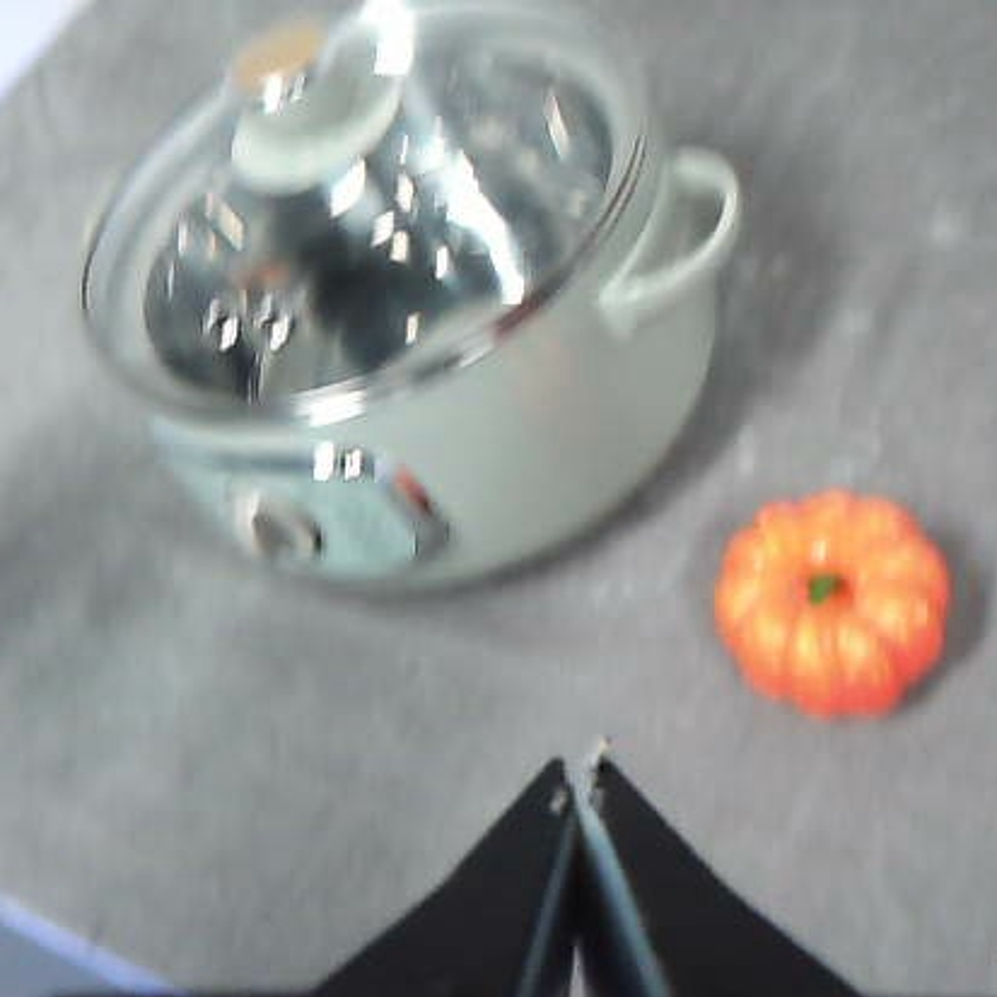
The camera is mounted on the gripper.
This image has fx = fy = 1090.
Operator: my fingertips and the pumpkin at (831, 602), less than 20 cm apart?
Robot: No
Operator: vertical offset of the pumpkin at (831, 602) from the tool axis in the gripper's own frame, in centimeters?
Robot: Move the gripper 7.1 cm down.
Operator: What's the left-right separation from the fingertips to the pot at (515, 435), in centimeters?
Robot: Probably 2.2 cm left.
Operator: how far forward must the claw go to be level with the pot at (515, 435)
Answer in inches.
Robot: 10.6 in ahead.
